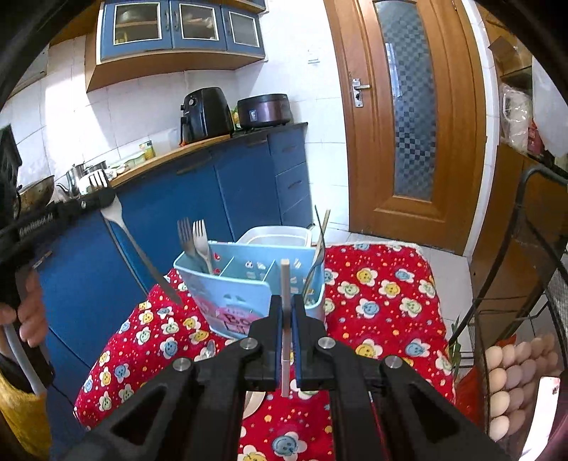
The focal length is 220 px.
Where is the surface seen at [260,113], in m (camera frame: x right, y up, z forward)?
(-0.136, 0.753, 1.064)

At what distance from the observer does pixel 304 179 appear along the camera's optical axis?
144.5 cm

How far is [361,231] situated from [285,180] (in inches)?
25.82

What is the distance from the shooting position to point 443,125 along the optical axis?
81.3 centimetres

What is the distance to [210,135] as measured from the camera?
2.971ft

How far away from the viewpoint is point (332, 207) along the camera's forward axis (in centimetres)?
154.0

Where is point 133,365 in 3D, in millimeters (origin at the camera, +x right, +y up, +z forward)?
(-259, -204, 264)

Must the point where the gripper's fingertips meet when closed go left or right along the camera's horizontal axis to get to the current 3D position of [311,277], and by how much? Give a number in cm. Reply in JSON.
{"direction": "right", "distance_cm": 3.1}

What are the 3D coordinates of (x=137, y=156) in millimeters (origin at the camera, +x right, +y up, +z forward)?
(-714, 436, 816)

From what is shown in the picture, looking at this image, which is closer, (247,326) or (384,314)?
(247,326)

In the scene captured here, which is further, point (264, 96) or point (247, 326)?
point (264, 96)

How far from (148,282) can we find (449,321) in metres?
1.317

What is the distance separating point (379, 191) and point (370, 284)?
1.071m

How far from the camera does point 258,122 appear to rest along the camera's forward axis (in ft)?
3.602

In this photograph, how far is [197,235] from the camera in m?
0.296

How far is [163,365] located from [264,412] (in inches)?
7.11

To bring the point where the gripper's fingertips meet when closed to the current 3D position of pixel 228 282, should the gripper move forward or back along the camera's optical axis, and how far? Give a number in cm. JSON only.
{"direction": "forward", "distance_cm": 10.1}

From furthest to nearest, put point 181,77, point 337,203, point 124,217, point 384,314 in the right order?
point 337,203 → point 181,77 → point 124,217 → point 384,314

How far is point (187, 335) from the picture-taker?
31.7cm

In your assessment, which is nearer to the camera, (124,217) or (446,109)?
(124,217)

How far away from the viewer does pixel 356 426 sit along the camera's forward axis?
3.8cm

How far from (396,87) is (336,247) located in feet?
3.548

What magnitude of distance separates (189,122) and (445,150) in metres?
1.374

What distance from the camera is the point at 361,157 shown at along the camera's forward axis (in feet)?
3.912

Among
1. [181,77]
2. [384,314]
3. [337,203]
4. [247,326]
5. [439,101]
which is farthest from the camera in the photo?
[337,203]

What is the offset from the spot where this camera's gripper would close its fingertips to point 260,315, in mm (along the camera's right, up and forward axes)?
(-30, -45, 119)

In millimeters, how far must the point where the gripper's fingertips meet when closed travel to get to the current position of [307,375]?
67
